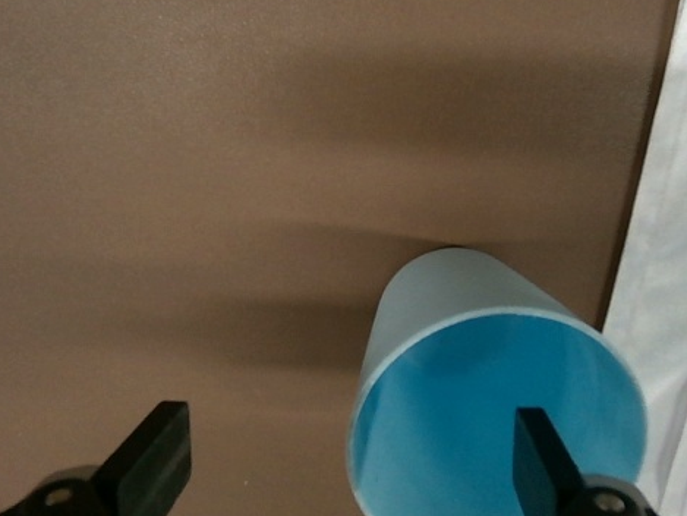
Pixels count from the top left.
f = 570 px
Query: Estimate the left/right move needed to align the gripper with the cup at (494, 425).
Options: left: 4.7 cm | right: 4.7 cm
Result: right: 4.7 cm
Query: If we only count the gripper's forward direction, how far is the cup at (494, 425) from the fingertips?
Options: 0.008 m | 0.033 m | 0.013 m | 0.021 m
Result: 0.033 m
